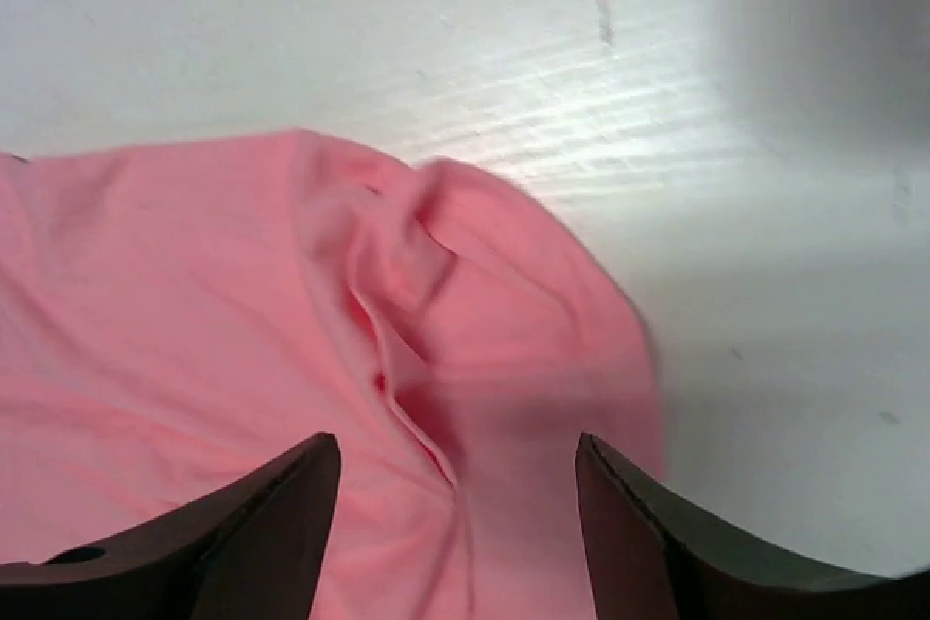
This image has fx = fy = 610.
### Question for the scene: gripper goes 20 cm ahead in its facing direction — is the cloth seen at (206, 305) still beyond it?
no

### From the wrist camera, does the cloth show up left or right of the gripper?
In this image, the cloth sits on the gripper's left.

